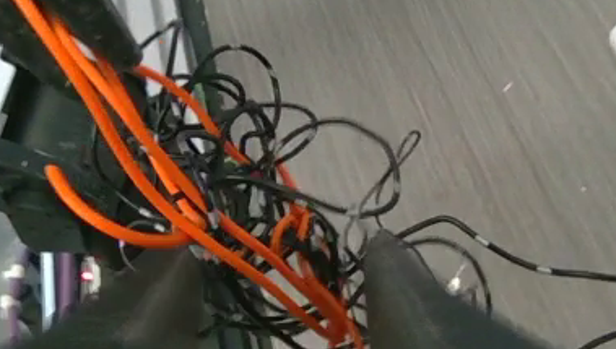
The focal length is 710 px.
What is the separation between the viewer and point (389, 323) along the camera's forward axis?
9.2cm

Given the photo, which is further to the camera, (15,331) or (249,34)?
(249,34)

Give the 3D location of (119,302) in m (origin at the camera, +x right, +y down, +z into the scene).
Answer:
(-0.026, 0.018, 0.099)

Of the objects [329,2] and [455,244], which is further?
[329,2]

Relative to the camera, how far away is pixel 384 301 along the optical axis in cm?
10.0

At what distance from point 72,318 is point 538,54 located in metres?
0.36

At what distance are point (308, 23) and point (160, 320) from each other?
1.329 feet

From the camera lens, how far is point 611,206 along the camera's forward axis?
0.35 meters

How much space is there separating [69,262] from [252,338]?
147 mm

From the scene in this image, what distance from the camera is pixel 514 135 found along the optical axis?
386mm

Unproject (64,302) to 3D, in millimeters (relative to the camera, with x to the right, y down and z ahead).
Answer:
(-154, 81, 442)

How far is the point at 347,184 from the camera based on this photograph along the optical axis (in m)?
0.41

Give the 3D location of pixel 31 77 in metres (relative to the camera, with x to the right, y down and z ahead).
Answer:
(-0.127, -0.045, 0.318)

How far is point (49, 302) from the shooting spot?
1.457 feet

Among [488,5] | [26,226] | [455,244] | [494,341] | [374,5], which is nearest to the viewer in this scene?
[494,341]

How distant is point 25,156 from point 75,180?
25 mm

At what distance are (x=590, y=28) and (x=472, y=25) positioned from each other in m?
0.07

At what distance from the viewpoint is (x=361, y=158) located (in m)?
0.41

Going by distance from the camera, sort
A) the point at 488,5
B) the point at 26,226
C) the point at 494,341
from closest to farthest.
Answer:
the point at 494,341
the point at 26,226
the point at 488,5

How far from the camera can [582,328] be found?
329 mm

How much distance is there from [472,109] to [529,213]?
0.07m

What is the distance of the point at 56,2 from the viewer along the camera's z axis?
0.11 meters

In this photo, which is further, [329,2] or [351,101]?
[329,2]
